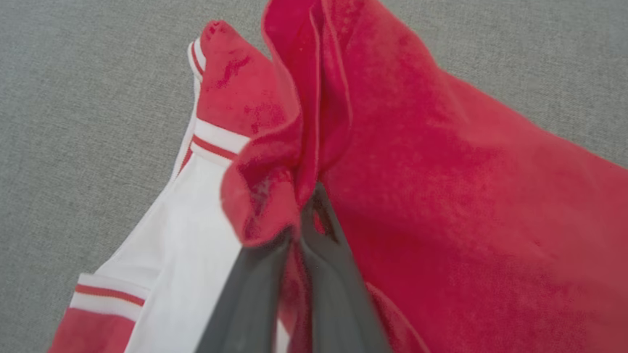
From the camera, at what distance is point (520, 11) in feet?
0.658

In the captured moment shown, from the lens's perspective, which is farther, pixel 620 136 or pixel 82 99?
pixel 82 99

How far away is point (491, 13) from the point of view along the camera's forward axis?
20.2cm

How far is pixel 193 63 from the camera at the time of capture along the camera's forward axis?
0.205 metres

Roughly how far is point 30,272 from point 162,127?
10.4 cm

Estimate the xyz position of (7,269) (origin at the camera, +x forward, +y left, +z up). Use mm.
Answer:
(185, 166, -50)

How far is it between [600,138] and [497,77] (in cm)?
5.5

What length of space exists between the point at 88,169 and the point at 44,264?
5.5cm

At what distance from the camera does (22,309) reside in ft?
0.585

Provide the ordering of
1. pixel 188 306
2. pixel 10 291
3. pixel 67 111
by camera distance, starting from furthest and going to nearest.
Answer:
pixel 67 111, pixel 10 291, pixel 188 306

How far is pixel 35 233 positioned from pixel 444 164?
216 mm

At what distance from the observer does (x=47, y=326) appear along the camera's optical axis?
0.174 m

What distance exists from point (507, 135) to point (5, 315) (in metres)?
0.274

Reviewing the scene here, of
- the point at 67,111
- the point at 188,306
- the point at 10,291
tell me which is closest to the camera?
the point at 188,306

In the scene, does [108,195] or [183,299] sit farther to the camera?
[108,195]

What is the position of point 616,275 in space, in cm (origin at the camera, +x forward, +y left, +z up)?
(15.2, -13.2, -4.3)

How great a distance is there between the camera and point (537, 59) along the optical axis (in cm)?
18.7

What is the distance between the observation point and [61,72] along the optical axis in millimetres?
218

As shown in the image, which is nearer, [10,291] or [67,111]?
[10,291]

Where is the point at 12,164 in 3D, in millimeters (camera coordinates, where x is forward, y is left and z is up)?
(201, 177, 7)

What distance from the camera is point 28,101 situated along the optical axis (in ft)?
0.701

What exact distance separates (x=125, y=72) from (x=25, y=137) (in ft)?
0.234

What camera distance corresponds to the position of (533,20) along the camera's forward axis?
0.197 m
